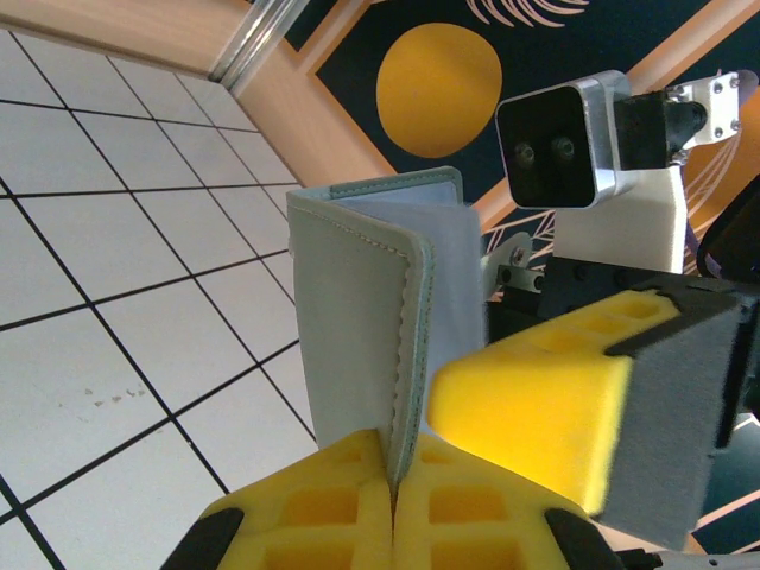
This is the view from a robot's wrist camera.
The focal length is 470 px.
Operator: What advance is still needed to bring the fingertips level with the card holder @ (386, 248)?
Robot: The fingertips would come level with the card holder @ (386, 248) after a forward move of 0.6 centimeters.
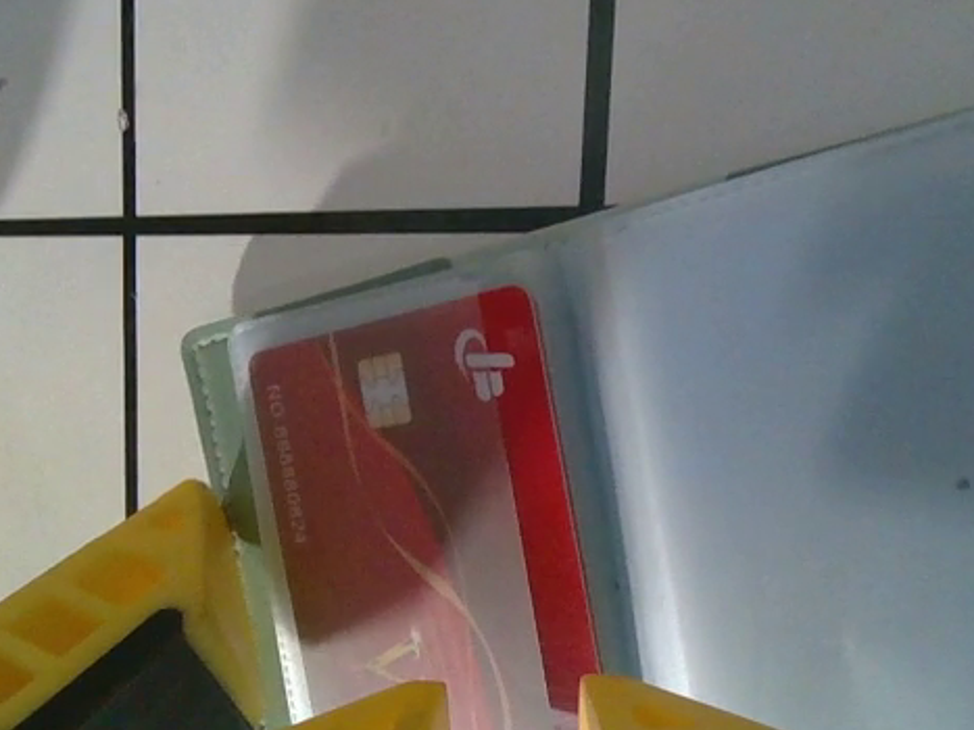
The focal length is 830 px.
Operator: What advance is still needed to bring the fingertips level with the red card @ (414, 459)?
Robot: The fingertips would come level with the red card @ (414, 459) after a forward move of 4.2 centimeters.
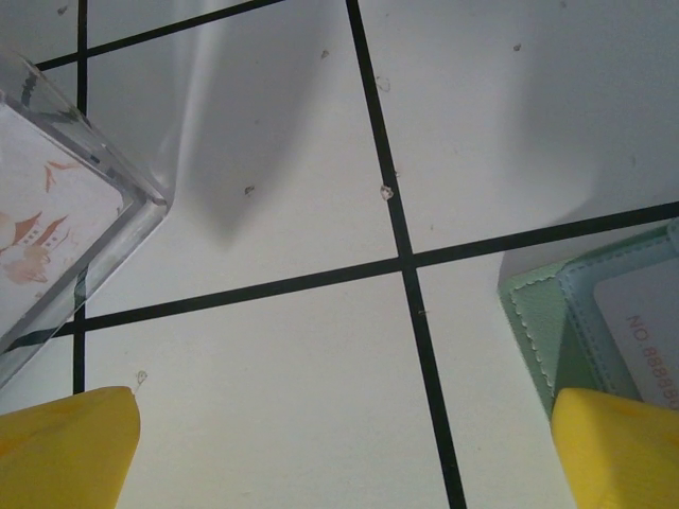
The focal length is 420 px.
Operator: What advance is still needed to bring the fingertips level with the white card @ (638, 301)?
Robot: The fingertips would come level with the white card @ (638, 301) after a forward move of 1.5 centimeters.
